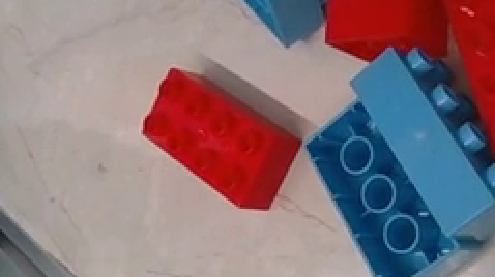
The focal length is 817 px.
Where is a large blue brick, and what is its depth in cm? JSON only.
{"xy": [415, 176], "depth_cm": 25.4}
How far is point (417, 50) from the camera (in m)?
0.263
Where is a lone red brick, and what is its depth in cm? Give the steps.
Pixel: (231, 137)
Edge pixels: (197, 175), (240, 104)
Size in pixels = sqrt((240 - 197)^2 + (175 - 104)^2) = 83 px
Actual size ≈ 3.2 cm
Distance from the camera = focal length * actual size / size in pixels = 817 * 3.2 / 83 = 31.5 cm
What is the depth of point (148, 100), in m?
0.369
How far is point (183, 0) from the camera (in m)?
0.362
